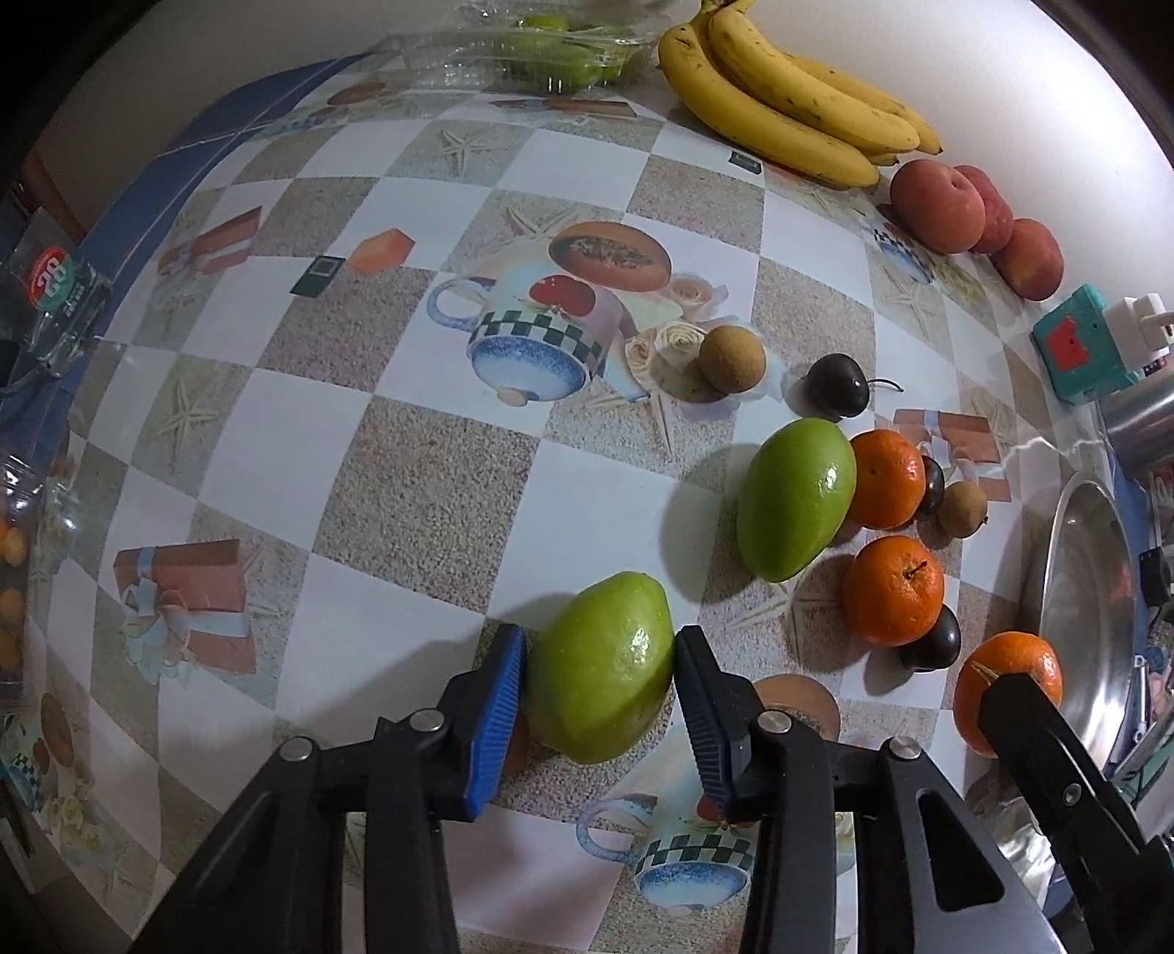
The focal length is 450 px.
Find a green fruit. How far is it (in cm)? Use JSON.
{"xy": [601, 664], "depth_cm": 10.4}
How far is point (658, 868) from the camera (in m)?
0.123
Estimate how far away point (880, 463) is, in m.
0.135
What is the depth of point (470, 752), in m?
0.068
